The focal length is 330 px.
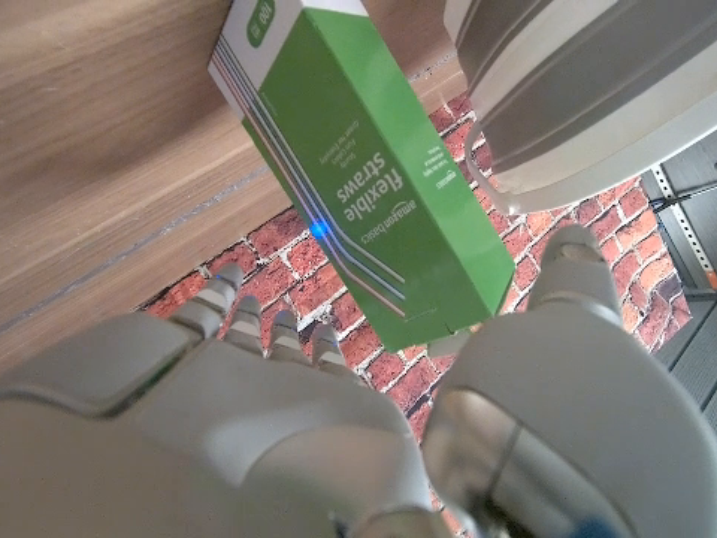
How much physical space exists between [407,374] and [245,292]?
14.53 inches

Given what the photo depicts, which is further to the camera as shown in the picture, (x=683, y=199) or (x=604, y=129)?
(x=683, y=199)

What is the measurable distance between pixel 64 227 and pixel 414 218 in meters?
0.255

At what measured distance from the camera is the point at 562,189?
25.0 centimetres

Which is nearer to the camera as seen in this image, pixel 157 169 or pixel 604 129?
pixel 604 129

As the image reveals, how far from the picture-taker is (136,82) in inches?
6.91

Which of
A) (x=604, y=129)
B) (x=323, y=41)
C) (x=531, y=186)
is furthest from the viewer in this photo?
(x=531, y=186)

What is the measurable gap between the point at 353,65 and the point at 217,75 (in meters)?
0.093

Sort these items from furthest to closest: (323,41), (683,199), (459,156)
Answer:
(683,199)
(459,156)
(323,41)

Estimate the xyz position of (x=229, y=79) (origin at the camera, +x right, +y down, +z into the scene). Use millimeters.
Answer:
(-76, -102, 196)

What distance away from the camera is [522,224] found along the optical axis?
0.866 metres

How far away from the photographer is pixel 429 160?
0.174m

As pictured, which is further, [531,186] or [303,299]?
[303,299]

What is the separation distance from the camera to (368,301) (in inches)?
8.09

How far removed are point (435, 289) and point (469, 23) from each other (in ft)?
0.838

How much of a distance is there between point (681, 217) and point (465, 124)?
1842mm

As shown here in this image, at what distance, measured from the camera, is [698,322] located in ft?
6.139

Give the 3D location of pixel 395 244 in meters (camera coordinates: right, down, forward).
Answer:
(0.019, -0.012, 0.178)

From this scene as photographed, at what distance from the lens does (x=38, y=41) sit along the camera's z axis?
12.9cm

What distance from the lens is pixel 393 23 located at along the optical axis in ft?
1.008

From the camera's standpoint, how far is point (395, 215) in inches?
6.73

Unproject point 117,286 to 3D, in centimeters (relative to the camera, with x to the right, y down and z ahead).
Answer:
(-30.7, 2.1, 41.4)

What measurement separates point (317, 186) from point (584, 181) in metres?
0.187
